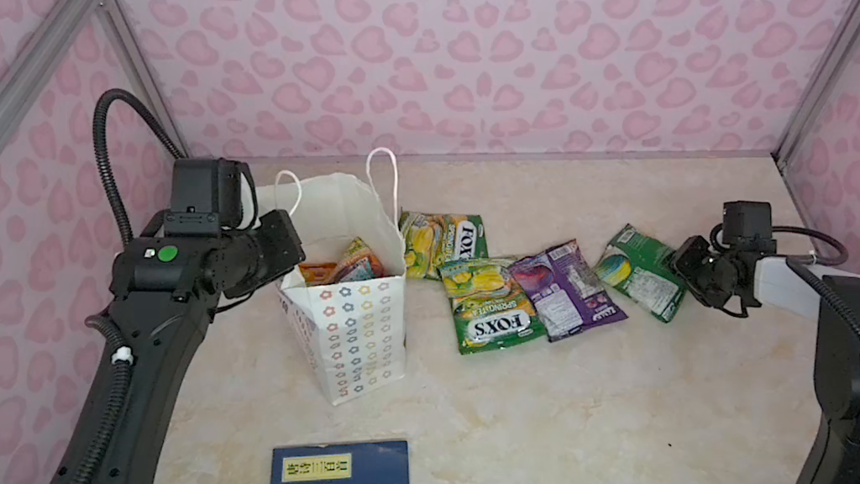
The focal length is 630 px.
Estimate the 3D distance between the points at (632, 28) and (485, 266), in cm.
47.1
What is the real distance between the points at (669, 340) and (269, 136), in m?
0.81
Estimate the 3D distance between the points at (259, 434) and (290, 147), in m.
0.56
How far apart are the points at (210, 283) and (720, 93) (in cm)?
98.8
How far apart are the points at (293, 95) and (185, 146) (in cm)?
26.1
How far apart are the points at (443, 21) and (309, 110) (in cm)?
31.1
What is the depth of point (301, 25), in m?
1.04
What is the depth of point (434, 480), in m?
0.85
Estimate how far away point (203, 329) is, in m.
0.52
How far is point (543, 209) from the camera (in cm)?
115.2
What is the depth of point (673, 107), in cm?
118.3
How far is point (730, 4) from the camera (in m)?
1.03
